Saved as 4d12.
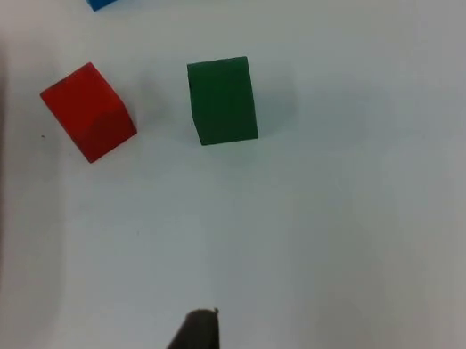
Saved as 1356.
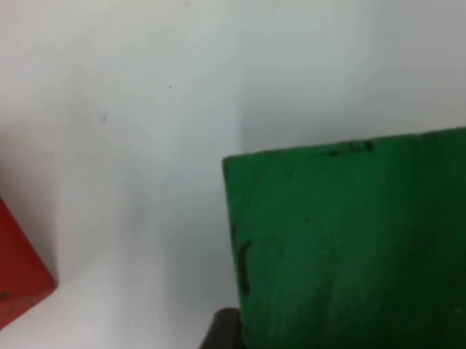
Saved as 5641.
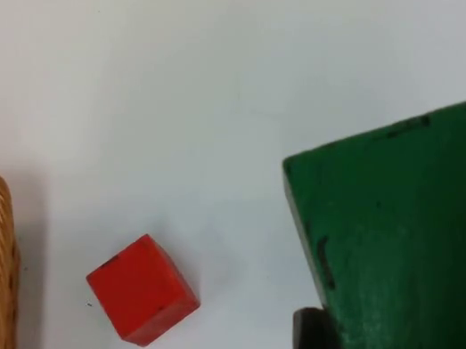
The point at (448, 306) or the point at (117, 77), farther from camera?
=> the point at (117, 77)
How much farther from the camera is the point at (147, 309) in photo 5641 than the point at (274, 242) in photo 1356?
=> 24.0 centimetres
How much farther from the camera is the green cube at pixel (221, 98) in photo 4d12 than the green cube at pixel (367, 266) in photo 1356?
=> 32.3 centimetres
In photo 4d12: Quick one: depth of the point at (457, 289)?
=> 39.6 centimetres
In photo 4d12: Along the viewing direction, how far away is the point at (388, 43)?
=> 49.2 centimetres
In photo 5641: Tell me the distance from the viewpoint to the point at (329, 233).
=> 9.7 centimetres
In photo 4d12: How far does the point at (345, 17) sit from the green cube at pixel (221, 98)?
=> 16.6 centimetres
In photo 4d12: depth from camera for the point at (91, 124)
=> 42.7 centimetres
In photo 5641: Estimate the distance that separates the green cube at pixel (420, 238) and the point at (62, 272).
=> 36.0 centimetres
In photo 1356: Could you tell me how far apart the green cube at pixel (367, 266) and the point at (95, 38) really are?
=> 10.8 centimetres
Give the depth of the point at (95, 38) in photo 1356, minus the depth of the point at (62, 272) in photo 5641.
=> -24.8 centimetres
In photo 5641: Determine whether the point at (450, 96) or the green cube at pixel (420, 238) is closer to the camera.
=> the green cube at pixel (420, 238)
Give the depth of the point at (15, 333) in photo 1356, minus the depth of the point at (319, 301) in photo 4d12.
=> -24.4 centimetres
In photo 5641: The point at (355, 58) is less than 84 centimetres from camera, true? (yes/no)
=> yes
